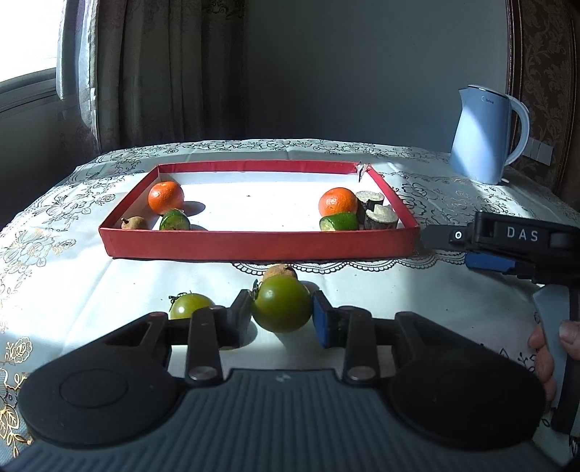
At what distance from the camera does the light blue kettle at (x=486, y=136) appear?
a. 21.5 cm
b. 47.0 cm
b. 47.0 cm
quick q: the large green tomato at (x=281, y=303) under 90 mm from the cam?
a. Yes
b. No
b. No
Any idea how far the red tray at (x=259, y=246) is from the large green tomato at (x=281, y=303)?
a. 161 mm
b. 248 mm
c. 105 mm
c. 105 mm
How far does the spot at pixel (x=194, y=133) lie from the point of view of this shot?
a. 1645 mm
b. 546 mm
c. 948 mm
c. 948 mm
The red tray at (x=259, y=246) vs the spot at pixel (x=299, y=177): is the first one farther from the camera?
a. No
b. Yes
a. No
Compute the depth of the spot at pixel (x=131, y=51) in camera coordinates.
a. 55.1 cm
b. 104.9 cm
a. 55.1 cm
